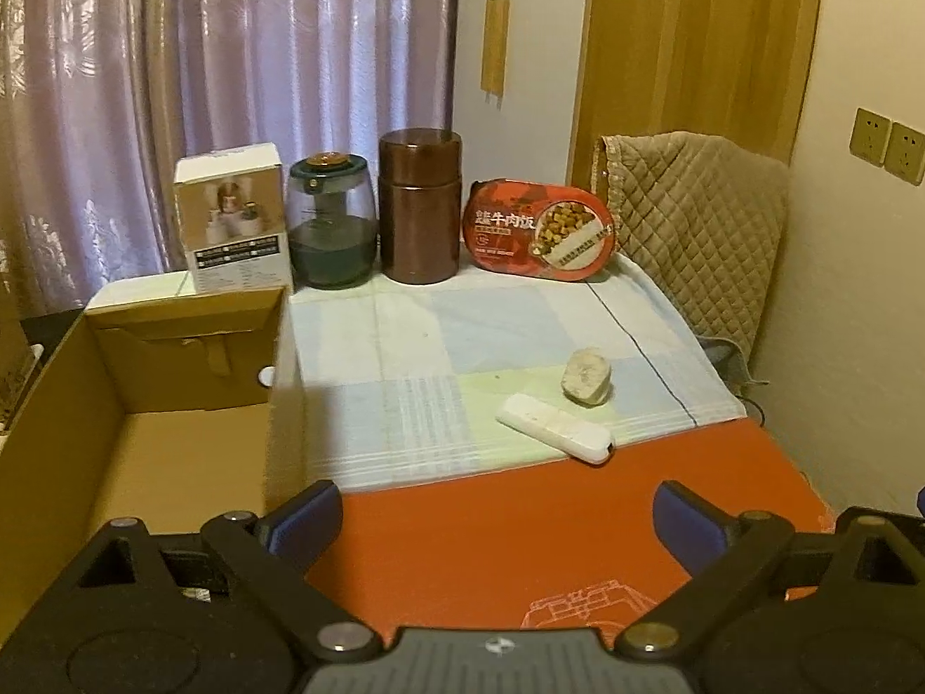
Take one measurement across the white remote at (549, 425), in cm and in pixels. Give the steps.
Real size ≈ 11.0 cm
Opposite edges: (501, 405), (610, 451)
Size in pixels = √((610 − 501)² + (451 − 405)²) = 118 px
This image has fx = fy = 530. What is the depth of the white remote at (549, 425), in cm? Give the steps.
Depth = focal length × real size / size in pixels = 530 × 11.0 / 118 = 49.4 cm
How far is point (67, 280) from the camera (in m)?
1.285
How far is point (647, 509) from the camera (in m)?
0.414
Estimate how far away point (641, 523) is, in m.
0.402
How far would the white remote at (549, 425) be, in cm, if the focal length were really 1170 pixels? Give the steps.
Depth = focal length × real size / size in pixels = 1170 × 11.0 / 118 = 109.1 cm
